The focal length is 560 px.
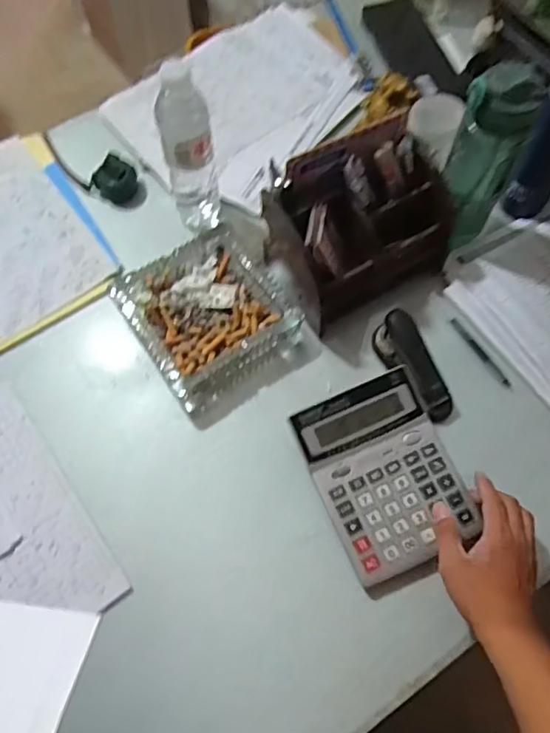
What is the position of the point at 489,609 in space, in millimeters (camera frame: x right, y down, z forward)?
(186, 211, 486)

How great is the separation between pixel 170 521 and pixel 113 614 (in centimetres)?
11.0

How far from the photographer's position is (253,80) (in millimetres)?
856

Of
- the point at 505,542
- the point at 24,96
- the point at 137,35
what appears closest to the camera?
the point at 505,542

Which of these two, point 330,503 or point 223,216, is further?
point 223,216

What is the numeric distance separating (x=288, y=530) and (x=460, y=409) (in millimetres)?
247

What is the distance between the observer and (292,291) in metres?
0.692

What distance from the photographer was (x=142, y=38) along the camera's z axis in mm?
1808

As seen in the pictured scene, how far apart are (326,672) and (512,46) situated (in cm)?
87.3

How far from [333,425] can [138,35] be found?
1703 mm

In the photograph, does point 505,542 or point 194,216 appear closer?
point 505,542

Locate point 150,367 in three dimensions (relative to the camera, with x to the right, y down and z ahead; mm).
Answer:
(-149, 1, 668)

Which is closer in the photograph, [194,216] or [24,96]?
[194,216]

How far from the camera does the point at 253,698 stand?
575mm

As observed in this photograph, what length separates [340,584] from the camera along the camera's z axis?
607 millimetres

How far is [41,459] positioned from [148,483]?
0.416 feet

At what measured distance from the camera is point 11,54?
79.90 inches

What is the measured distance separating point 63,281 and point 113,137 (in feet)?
0.870

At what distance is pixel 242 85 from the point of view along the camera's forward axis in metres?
0.850

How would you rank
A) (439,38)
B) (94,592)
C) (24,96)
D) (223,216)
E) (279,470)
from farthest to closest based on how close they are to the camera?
(24,96)
(439,38)
(223,216)
(279,470)
(94,592)

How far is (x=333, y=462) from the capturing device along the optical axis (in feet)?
2.007

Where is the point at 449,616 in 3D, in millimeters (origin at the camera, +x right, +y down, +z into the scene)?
(177, 254, 567)

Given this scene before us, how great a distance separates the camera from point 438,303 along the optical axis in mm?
709
